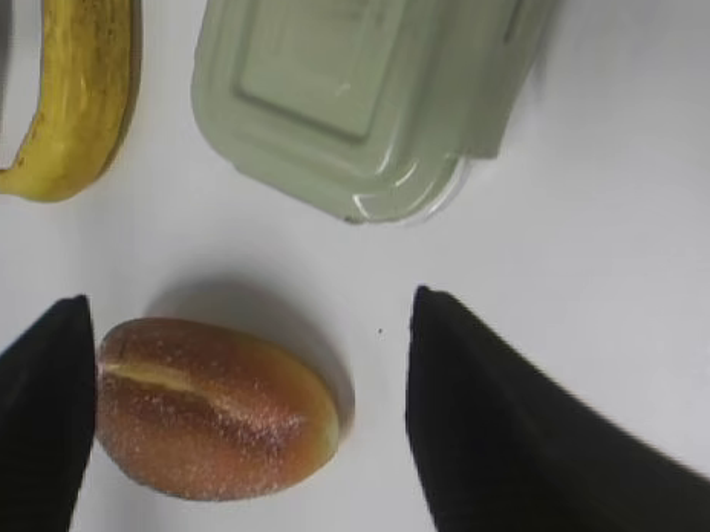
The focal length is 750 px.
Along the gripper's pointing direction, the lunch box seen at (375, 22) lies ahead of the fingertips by 11.5 cm.
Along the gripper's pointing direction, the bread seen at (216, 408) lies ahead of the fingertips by 11.9 cm.
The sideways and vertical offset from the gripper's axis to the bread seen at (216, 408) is 1.0 cm to the left and 11.4 cm down.
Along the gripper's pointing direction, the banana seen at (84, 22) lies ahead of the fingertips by 23.7 cm.
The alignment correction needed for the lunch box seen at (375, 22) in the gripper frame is 3.9 cm to the right and 2.8 cm up.
